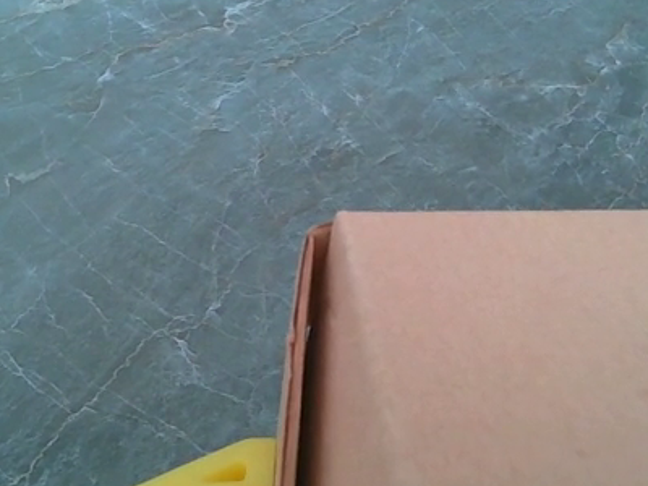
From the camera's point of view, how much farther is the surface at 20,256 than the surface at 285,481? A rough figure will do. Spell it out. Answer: Nine centimetres
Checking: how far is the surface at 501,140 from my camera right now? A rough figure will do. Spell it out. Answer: Twenty-one centimetres
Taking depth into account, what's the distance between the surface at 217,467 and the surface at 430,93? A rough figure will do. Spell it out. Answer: Seventeen centimetres
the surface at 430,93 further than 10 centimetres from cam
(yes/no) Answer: Yes
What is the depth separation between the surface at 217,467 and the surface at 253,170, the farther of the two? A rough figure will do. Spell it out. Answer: Eleven centimetres
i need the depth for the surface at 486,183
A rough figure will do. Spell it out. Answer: Twenty centimetres
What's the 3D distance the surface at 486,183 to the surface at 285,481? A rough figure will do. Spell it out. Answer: Fifteen centimetres
